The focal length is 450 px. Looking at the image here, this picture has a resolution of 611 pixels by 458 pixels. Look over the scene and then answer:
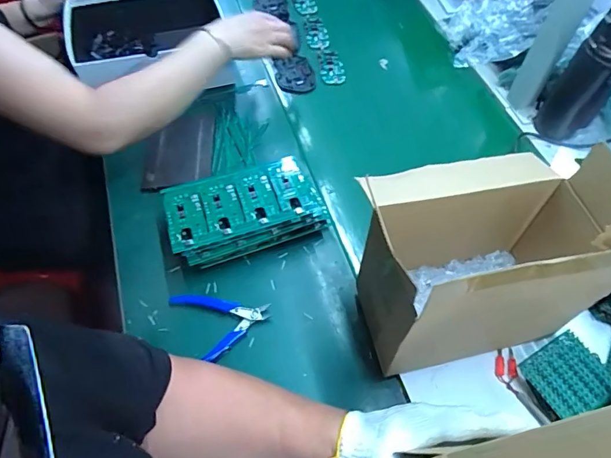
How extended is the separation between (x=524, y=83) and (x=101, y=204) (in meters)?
0.757

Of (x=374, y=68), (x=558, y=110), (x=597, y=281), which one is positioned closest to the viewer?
(x=597, y=281)

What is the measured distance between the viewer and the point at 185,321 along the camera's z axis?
0.568m

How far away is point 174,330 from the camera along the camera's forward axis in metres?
0.562

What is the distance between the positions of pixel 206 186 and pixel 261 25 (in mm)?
266

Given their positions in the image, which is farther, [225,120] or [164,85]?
[225,120]

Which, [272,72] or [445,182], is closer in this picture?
[445,182]

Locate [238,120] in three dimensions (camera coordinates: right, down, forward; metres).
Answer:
(-0.111, -0.181, 0.750)

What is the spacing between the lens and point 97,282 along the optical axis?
769mm

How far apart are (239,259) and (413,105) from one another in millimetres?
565

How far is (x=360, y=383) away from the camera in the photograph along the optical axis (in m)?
0.531

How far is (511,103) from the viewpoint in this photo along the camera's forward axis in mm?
811

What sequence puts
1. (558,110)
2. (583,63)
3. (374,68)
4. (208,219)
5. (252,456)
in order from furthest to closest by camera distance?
(374,68) → (558,110) → (583,63) → (208,219) → (252,456)

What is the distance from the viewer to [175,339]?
556 mm

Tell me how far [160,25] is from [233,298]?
0.540 m

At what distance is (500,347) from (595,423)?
28.0 centimetres

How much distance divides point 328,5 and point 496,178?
0.668 metres

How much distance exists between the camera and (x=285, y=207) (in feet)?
1.954

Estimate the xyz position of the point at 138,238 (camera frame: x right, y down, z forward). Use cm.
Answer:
(-23.3, 1.4, 64.7)

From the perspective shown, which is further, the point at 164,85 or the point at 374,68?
the point at 374,68

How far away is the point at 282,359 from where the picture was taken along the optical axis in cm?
54.5

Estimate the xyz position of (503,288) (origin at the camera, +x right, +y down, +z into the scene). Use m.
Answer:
(0.170, 0.051, 0.369)

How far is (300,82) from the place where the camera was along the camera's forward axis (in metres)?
0.815
